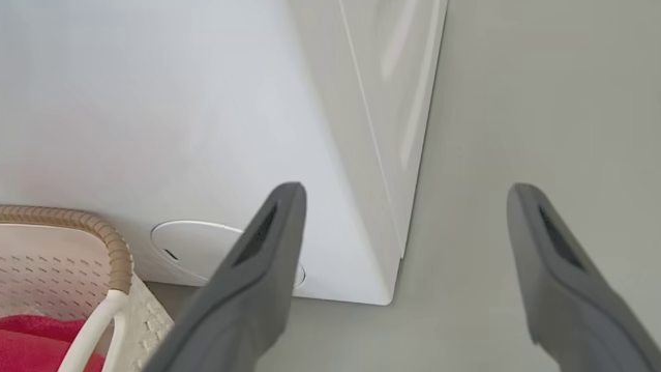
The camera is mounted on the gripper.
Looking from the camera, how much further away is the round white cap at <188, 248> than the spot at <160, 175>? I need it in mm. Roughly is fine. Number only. 72
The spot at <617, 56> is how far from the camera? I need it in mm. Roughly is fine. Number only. 528
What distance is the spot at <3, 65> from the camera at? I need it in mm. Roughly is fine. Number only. 253
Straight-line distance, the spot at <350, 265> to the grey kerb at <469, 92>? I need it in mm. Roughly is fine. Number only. not found
